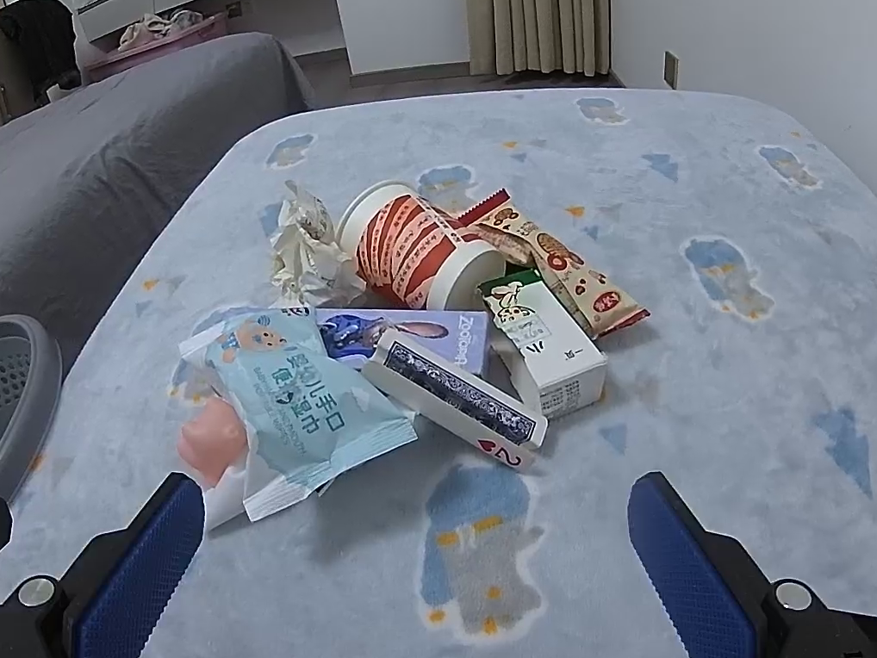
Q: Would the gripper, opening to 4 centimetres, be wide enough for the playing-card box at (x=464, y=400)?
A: yes
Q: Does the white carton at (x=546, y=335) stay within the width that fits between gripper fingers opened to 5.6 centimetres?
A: yes
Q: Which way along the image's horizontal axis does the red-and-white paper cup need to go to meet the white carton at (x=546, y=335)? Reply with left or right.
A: right
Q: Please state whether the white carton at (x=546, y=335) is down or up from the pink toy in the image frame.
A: up
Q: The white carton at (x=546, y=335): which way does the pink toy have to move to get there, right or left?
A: right
